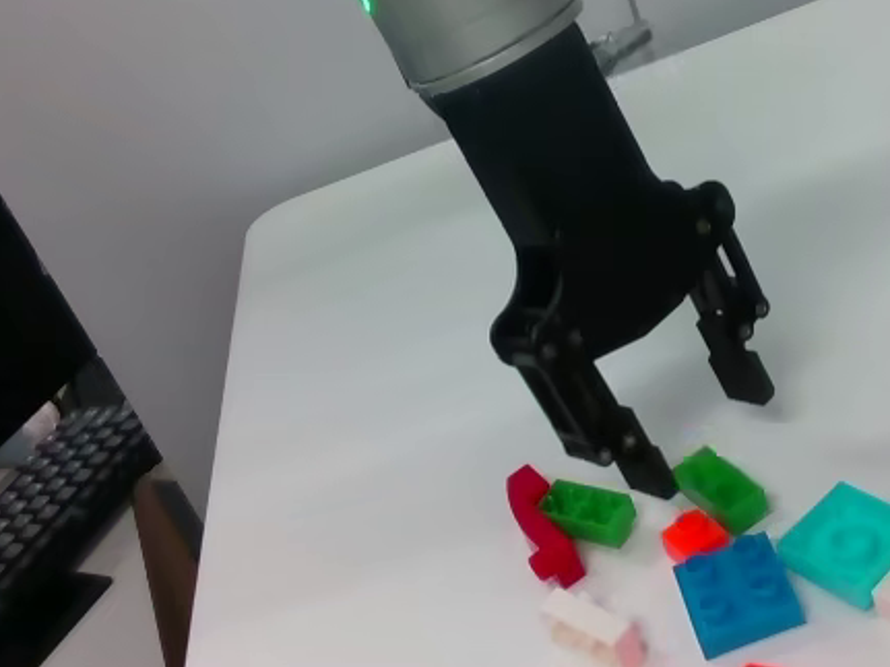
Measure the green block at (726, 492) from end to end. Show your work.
Actual size ≈ 3.3 cm
Edge pixels: (684, 460), (761, 520)
Size in pixels = √((761 − 684)² + (520 − 460)²) = 98 px
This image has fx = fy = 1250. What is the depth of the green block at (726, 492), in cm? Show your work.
Depth = focal length × actual size / size in pixels = 1250 × 3.3 / 98 = 42.1 cm
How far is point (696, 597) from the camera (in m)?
0.377
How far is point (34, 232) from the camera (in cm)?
77.0
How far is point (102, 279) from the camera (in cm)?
78.9
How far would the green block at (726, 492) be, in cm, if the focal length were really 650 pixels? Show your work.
Depth = focal length × actual size / size in pixels = 650 × 3.3 / 98 = 21.9 cm
